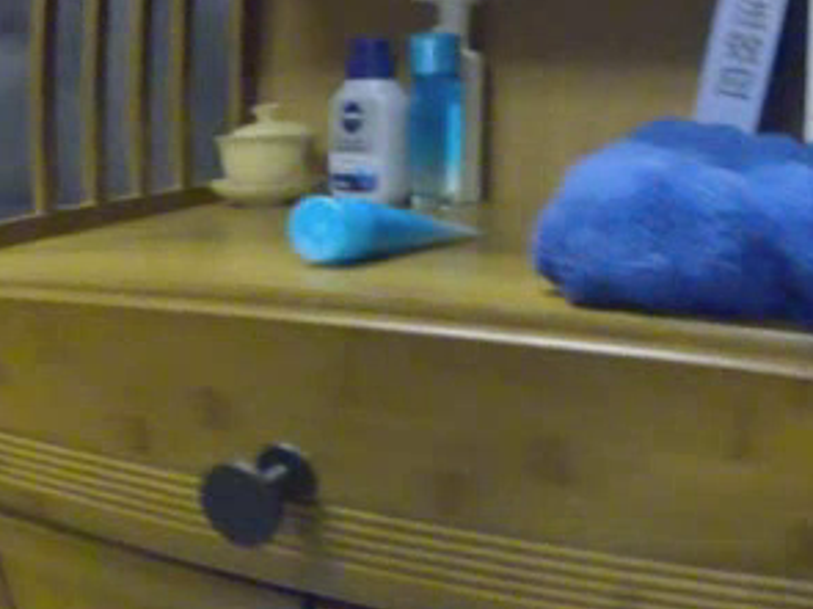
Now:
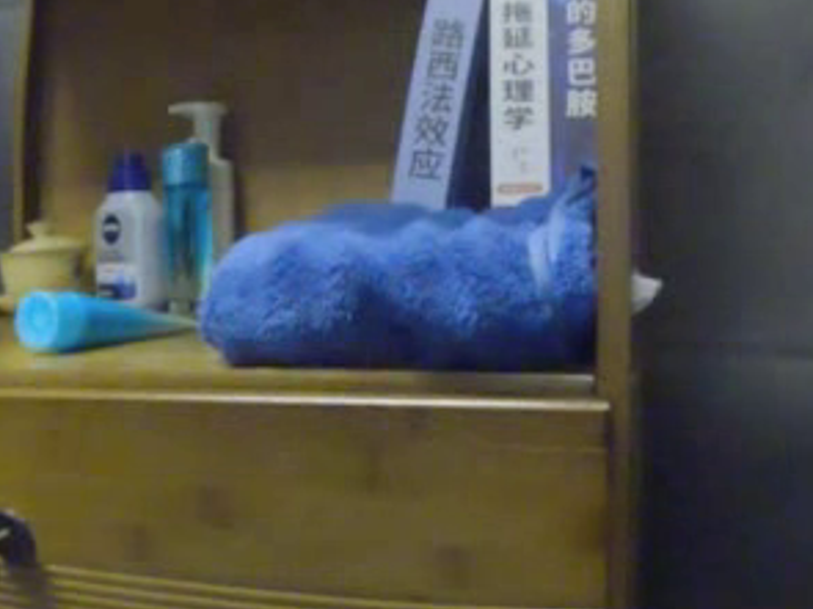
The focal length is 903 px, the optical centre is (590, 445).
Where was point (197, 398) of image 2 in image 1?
[541, 341]
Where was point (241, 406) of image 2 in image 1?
[595, 356]
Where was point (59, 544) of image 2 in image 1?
[346, 485]
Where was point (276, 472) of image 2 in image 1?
[629, 432]
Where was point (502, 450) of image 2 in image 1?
out of view
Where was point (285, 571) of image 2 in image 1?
[618, 535]
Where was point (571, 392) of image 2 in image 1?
out of view
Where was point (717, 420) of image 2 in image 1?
out of view
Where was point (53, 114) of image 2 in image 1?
out of view
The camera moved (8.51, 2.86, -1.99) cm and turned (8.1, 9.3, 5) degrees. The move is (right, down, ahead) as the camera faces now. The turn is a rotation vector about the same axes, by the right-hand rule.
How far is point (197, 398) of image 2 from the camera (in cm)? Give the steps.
Same point in image 1: (541, 341)
Lens distortion: too large to triangulate
Depth ≈ 33.0 cm
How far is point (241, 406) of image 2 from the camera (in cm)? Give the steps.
Same point in image 1: (595, 356)
Lens distortion: too large to triangulate
Depth ≈ 32.8 cm
